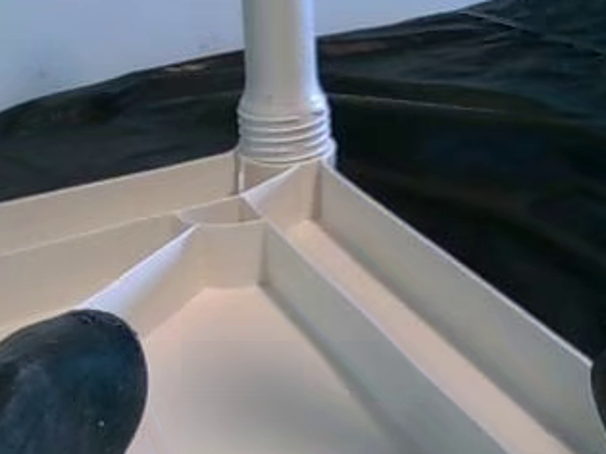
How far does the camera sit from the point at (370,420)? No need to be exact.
26 cm
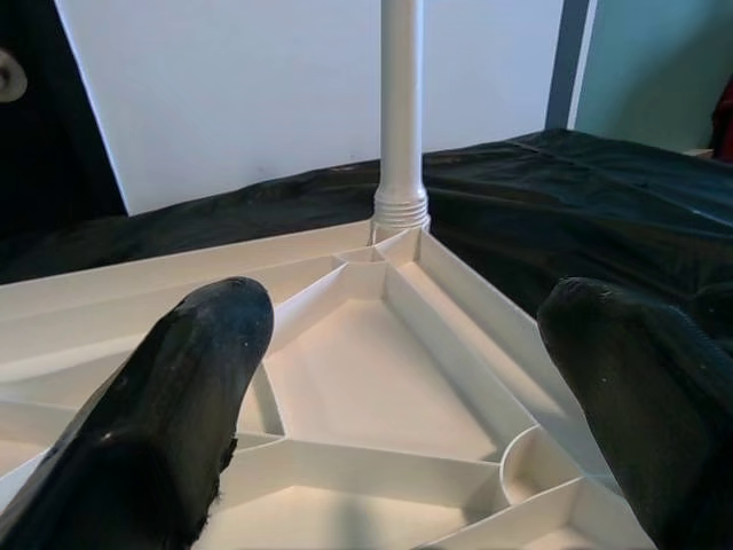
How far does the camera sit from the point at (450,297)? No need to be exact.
32 cm
